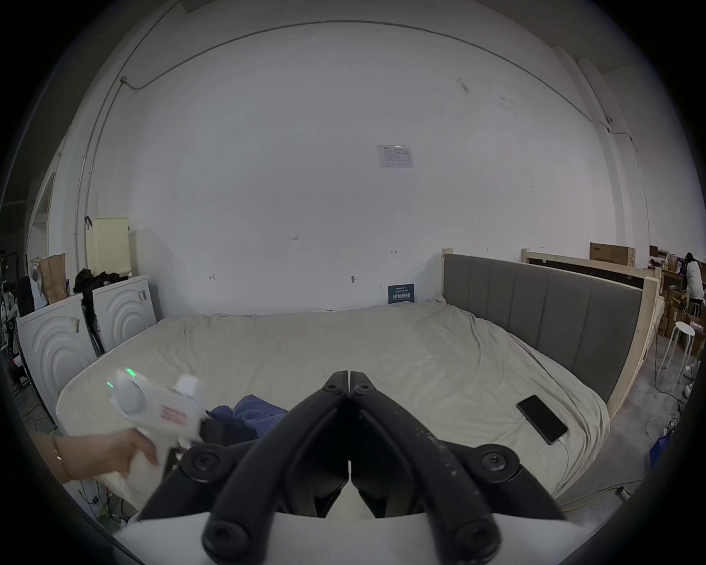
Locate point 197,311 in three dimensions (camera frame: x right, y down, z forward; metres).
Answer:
(-1.158, 0.212, 1.267)

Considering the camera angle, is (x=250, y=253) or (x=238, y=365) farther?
(x=250, y=253)

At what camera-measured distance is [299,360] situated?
694mm

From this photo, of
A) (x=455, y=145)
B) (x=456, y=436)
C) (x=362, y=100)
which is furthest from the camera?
(x=455, y=145)

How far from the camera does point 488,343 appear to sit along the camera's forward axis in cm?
62.7

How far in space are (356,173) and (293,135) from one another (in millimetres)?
498

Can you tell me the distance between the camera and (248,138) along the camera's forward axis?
1.081 m

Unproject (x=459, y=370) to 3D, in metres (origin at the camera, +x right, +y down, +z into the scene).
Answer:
(0.318, 0.264, 0.541)

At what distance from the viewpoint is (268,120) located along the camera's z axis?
1067mm

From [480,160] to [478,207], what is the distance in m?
0.384

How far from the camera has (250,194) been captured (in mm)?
1164

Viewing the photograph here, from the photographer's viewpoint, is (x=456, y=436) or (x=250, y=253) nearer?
(x=456, y=436)

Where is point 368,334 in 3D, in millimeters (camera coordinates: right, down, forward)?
(64, 221, 873)

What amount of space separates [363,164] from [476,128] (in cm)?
101.8

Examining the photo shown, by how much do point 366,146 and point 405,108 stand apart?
1.528 feet

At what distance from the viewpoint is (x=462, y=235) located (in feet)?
4.271

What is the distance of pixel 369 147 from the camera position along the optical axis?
116.1 centimetres

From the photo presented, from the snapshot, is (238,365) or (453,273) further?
(453,273)

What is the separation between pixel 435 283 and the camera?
1344 mm

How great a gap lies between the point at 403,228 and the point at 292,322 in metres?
0.874

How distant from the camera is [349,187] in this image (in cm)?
120.4

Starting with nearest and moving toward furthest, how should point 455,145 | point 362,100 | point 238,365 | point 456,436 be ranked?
1. point 456,436
2. point 238,365
3. point 362,100
4. point 455,145

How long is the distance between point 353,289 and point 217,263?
37.19 inches
